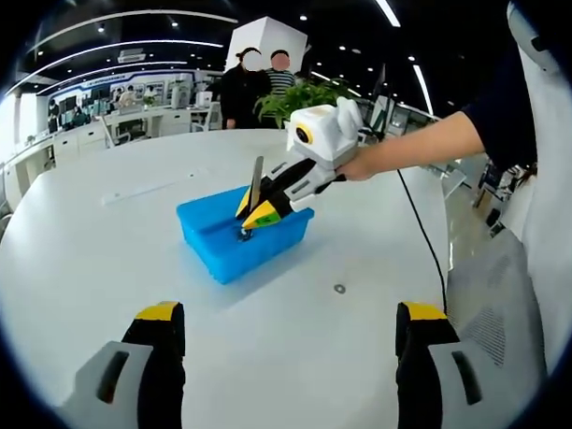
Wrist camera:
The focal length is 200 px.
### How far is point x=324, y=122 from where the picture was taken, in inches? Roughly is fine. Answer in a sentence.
From the lens, point x=324, y=122 is about 8 inches away.

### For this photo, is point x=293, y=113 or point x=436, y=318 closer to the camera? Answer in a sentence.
In the comparison between point x=293, y=113 and point x=436, y=318, the closer to the camera is point x=436, y=318.

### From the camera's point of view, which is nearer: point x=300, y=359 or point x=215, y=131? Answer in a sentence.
The nearer to the camera, of point x=300, y=359 and point x=215, y=131, is point x=300, y=359.

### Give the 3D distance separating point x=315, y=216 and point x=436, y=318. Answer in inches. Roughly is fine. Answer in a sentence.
distance from point x=315, y=216 to point x=436, y=318 is roughly 13 inches

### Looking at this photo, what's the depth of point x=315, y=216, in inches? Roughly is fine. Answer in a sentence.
Point x=315, y=216 is at a depth of 15 inches.

